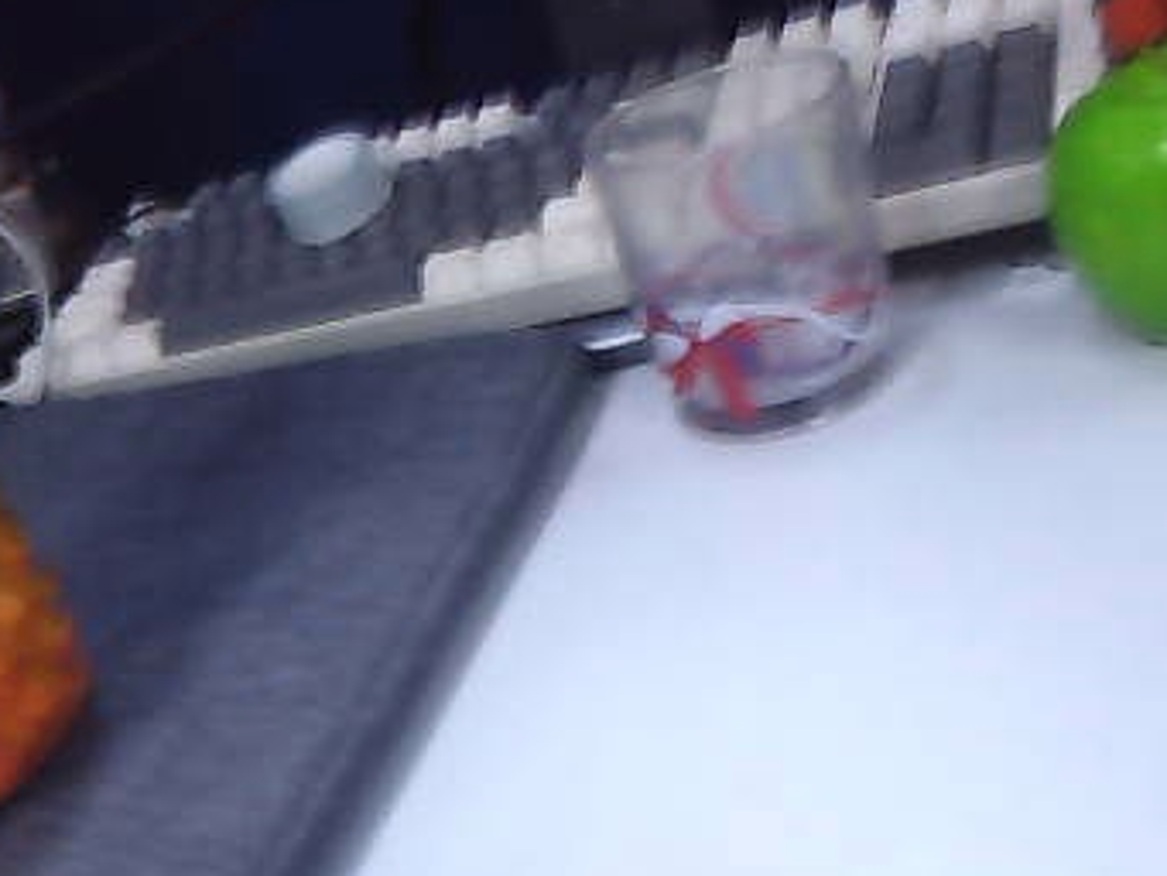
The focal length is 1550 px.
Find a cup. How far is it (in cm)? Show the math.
Pixel: (727, 172)
Opposite edges: (633, 287), (870, 208)
Apparent size = √((870 − 633)² + (287 − 208)²) = 250 px
Actual size ≈ 7.0 cm
Depth = focal length × actual size ÷ apparent size = 1550 × 7.0 ÷ 250 = 43.4 cm
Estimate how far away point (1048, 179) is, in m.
0.43
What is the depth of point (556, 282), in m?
0.53
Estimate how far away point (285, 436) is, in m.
0.52
